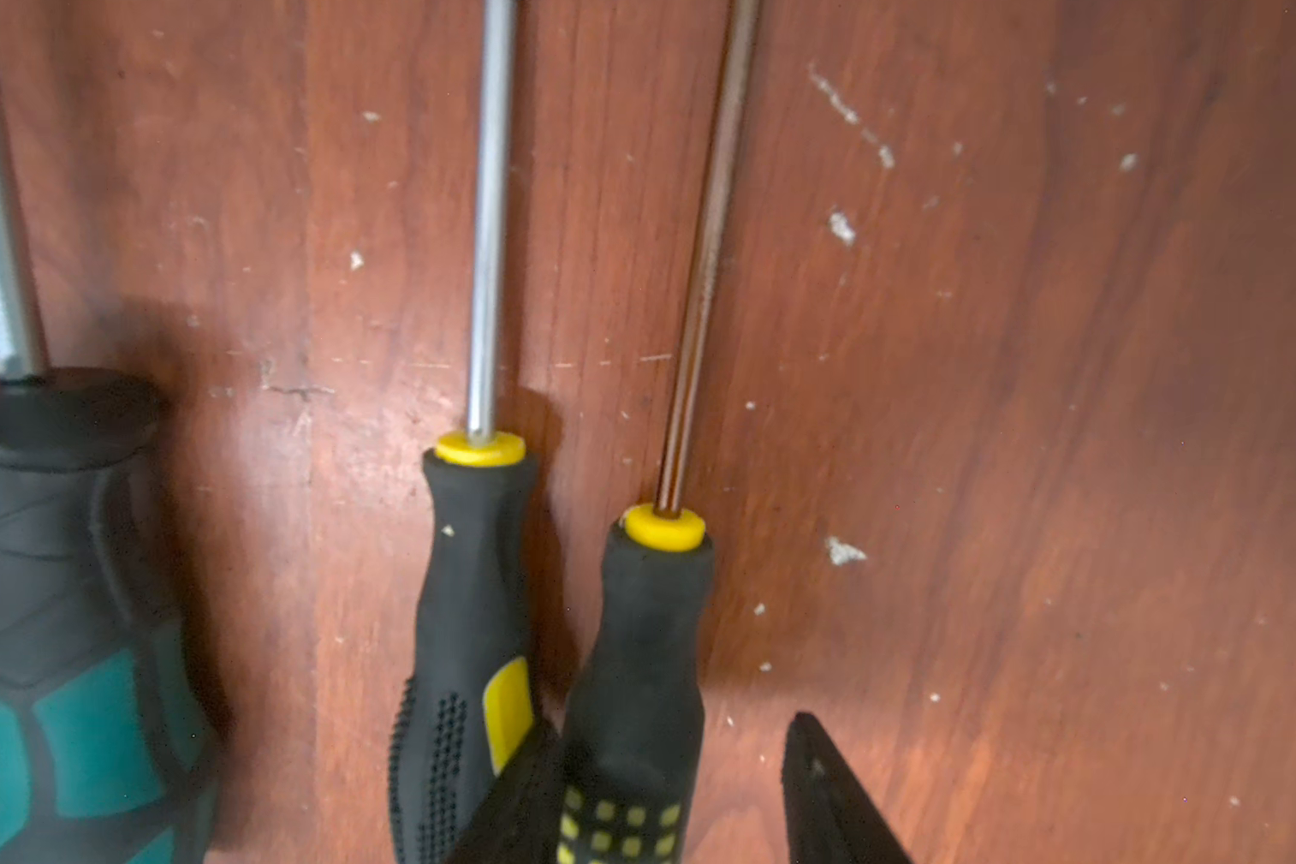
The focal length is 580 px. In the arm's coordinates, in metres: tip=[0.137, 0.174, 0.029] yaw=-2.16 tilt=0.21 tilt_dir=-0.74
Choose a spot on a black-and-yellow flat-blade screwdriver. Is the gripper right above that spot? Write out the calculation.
Black-and-yellow flat-blade screwdriver: pixel (636, 698)
Where the gripper would land: (689, 746)
Gap right in the image ≈ -0.009 m
Gap up in the image ≈ 0.008 m
Image right, in the arm's axes = (cos(yaw), sin(yaw)) = (cos(-2.16), sin(-2.16)) = (-0.556, -0.831)
Image up, in the arm's axes = (-sin(yaw), cos(yaw)) = (0.831, -0.556)
Move = gap right × image right + gap up × image up = -0.009 × (-0.556, -0.831) + 0.008 × (0.831, -0.556) = (0.012, 0.003) m
New position = tip + move = (0.137, 0.174) + (0.012, 0.003) = (0.149, 0.177) m
Length of the move = √(0.012² + 0.003²) = 0.012 m
Lined up (within 0.02 m)? 0.012 < 0.02, so yes
